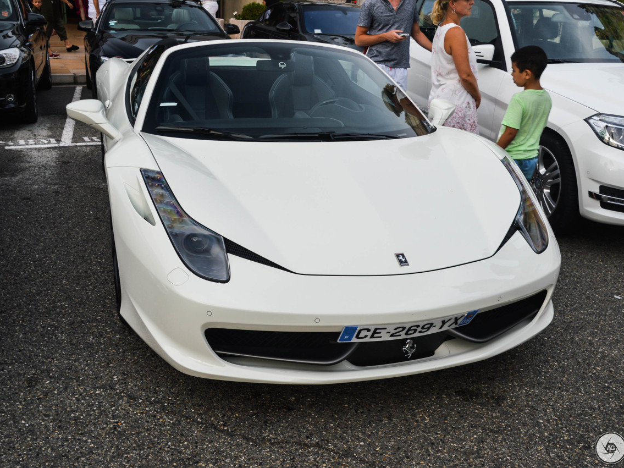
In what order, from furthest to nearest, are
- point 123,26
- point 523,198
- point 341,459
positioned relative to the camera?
1. point 123,26
2. point 523,198
3. point 341,459

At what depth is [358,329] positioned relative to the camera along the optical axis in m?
2.24

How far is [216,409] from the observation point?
249 cm

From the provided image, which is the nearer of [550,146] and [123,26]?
[550,146]

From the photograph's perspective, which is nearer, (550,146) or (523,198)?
(523,198)

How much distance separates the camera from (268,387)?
264 cm

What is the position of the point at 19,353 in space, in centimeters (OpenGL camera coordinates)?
(-126, -52, -280)

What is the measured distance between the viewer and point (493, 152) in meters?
3.29

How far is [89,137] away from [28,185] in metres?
1.74

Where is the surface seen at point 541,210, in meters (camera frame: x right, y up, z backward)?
(1.07, 0.11, -2.96)

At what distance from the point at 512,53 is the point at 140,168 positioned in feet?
11.0

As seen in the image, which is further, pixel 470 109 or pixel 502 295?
pixel 470 109

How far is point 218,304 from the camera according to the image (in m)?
2.20

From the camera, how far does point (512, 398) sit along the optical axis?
8.63 ft

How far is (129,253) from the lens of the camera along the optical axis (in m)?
2.50

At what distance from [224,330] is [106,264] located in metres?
1.69

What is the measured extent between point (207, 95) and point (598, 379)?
7.69 feet

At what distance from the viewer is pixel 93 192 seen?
5.02 m

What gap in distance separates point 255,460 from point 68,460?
2.06 ft

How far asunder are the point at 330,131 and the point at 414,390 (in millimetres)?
1369

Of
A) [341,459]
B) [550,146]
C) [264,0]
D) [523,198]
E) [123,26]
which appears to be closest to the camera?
[341,459]

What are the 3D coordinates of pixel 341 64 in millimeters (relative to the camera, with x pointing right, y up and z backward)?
(171, 991, -3749)

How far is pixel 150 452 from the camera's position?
2.24 metres
